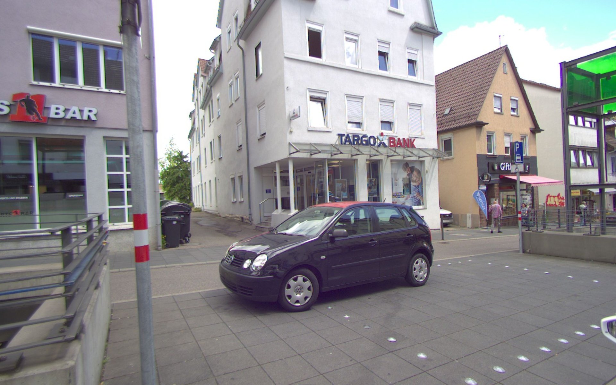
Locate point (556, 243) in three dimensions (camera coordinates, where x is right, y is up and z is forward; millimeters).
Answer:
(6770, -1282, 8675)

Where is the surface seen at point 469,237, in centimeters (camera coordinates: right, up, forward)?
(693, -177, 1377)

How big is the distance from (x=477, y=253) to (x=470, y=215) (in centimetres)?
1268

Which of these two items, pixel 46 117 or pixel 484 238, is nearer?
pixel 46 117

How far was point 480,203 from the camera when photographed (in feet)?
64.6

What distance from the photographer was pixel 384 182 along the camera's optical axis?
15865 mm

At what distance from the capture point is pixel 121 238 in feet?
33.2

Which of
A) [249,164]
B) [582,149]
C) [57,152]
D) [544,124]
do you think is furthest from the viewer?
[582,149]

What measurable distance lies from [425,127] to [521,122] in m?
10.4

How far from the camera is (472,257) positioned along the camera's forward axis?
8053mm

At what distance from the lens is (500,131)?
21284 millimetres

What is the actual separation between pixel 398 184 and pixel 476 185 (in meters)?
6.65

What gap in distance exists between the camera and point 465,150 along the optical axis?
2029cm

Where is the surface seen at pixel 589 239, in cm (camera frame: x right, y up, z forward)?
(714, -110, 807)

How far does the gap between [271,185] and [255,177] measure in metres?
1.02

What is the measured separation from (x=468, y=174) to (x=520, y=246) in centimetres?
1161

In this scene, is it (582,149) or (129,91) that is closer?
(129,91)

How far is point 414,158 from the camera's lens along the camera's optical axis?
17.2 meters

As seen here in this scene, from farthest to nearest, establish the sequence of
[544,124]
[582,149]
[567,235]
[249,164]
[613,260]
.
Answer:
[582,149] > [544,124] > [249,164] > [567,235] > [613,260]

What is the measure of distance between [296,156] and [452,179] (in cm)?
1248

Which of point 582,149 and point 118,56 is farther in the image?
point 582,149

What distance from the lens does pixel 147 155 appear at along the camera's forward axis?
10.6 m

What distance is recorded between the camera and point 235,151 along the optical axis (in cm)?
1917
